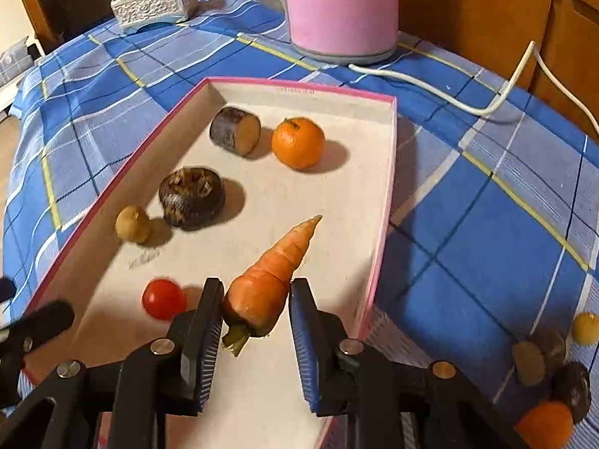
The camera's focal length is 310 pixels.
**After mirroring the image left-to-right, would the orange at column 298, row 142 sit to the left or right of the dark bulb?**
left

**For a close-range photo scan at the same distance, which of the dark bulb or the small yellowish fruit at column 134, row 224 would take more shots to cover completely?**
the dark bulb

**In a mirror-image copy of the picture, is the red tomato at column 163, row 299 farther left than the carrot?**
no

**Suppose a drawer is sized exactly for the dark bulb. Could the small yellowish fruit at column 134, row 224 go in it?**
yes

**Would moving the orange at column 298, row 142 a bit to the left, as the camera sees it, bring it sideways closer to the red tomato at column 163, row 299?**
yes

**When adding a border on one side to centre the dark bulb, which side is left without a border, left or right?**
right

